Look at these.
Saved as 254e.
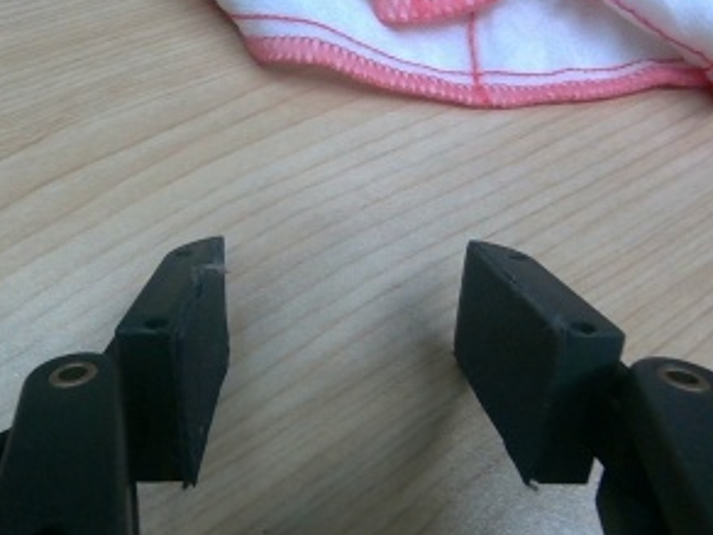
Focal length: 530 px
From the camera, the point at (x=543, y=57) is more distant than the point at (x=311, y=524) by 2.5in.
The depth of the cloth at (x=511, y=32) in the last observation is 6.2in.
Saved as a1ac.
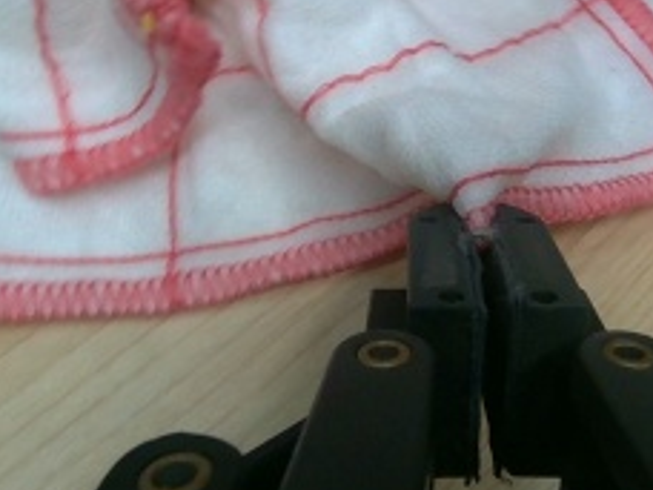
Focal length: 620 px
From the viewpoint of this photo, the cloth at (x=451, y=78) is 4.0in away.
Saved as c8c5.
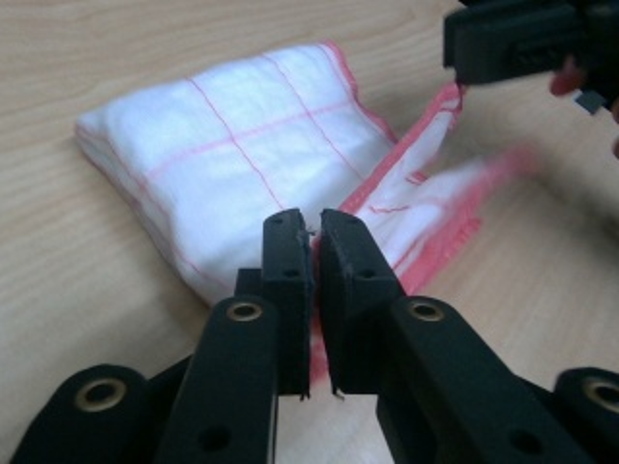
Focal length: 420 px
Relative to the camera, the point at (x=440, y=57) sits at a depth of 13.2in.
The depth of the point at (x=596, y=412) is 2.2in.
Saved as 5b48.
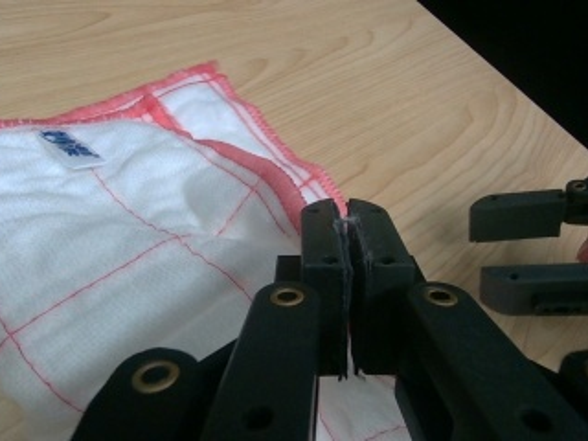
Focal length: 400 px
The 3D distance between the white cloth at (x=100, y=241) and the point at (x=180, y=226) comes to 1.4in.
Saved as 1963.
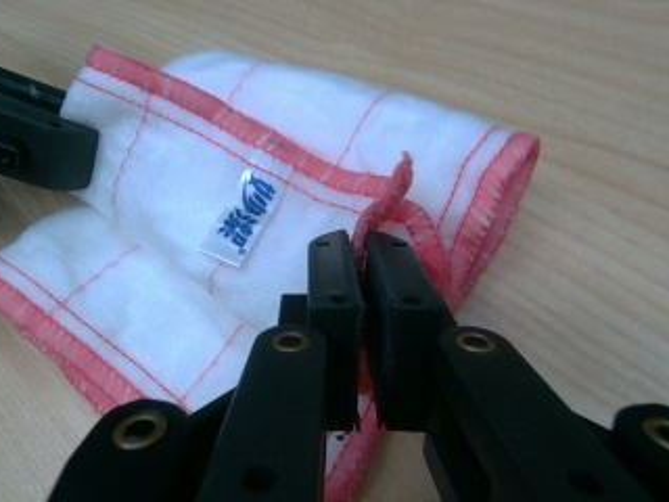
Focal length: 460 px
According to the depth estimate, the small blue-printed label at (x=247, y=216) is 4.4in from the camera.
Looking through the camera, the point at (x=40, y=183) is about 5.1in away.
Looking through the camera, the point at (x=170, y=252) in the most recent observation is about 4.7in away.
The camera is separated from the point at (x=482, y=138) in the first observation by 5.7in.
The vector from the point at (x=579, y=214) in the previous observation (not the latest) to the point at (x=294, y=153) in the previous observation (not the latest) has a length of 5.5in.
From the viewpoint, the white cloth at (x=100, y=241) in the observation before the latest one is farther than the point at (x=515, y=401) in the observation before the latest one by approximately 3.4in.
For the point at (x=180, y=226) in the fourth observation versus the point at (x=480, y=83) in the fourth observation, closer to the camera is the point at (x=180, y=226) in the fourth observation.
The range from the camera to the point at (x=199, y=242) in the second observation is 4.4in.
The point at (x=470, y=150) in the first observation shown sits 5.6in from the camera.
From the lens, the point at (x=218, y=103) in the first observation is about 5.4in away.
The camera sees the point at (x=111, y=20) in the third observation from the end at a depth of 8.4in.
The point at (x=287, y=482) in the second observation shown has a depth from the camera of 2.1in.
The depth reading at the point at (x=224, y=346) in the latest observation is 4.3in.
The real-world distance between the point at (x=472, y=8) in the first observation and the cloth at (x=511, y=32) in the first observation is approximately 0.6in.
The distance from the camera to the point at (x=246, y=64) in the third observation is 7.3in.
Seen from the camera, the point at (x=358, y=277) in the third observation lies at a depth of 3.0in.
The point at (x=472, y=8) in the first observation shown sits 6.0in from the camera.
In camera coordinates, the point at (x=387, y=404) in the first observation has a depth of 4.2in.
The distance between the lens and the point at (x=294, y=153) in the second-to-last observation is 8.5in.
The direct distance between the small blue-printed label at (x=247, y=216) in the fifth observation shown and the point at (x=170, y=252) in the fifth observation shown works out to 1.0in.
